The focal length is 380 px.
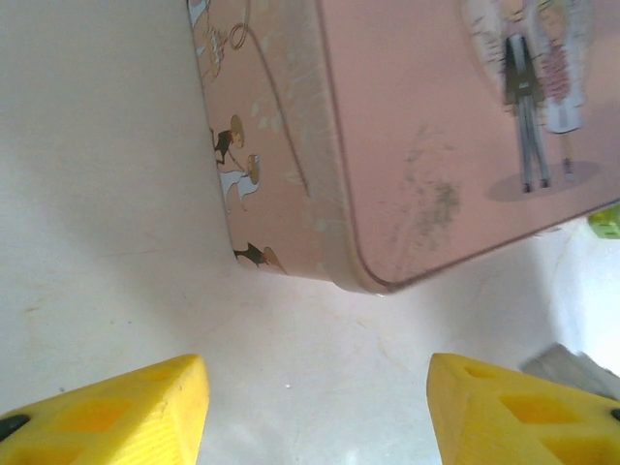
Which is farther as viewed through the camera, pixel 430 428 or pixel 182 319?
pixel 430 428

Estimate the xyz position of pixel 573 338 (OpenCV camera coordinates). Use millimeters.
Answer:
(252, 102, 362)

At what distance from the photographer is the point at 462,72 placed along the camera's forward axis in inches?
5.05

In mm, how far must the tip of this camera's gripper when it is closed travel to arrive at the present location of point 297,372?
101

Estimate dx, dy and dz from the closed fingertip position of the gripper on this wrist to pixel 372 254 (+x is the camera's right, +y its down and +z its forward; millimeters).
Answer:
(15, -29, 10)

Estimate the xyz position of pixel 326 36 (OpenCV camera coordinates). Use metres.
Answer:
(0.004, -0.050, 0.096)

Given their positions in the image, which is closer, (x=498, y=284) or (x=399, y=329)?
(x=399, y=329)

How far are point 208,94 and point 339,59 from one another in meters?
0.080

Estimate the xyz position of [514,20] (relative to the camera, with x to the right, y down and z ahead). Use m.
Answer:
(0.080, -0.083, 0.148)

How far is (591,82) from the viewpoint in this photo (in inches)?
7.40

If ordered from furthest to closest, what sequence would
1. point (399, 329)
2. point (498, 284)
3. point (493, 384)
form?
point (498, 284) > point (399, 329) > point (493, 384)

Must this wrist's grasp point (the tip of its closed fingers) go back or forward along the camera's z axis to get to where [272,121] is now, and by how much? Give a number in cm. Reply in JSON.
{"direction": "forward", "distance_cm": 2.8}

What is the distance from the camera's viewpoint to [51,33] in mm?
133

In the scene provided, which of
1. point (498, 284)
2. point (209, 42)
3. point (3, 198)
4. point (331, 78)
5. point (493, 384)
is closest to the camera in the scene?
point (493, 384)

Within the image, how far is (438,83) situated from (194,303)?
0.409ft

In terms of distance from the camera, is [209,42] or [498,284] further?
[498,284]

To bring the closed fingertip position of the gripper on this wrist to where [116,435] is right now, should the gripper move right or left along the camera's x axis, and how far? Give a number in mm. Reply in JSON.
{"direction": "left", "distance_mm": 32}

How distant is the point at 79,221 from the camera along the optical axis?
0.450 ft

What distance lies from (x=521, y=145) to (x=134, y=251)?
158 mm

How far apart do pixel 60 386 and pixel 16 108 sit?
97 mm

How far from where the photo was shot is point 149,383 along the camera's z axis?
0.248 ft

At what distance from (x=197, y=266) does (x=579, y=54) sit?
204mm

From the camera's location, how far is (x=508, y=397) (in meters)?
0.069

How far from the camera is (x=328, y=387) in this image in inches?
7.81

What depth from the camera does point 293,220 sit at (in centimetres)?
12.3

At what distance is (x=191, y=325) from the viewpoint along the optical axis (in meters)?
0.159

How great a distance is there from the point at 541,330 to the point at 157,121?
0.339m
